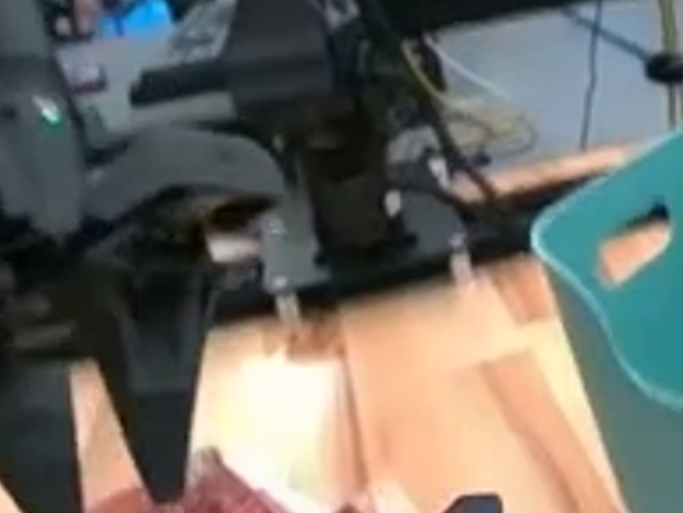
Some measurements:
Any idea how far point [670, 90] is from point [203, 153]? In millimetres, please. Roughly is fine. Number only. 1061
I'd like the distance from the camera to point [391, 107]. In millimetres, please. Roughly is fine. Number only. 704
Hey, which is nearer the camera, point [245, 107] or point [125, 362]? point [125, 362]
the depth at point [182, 203]? In millimetres, please. Roughly is fine. Number only. 353
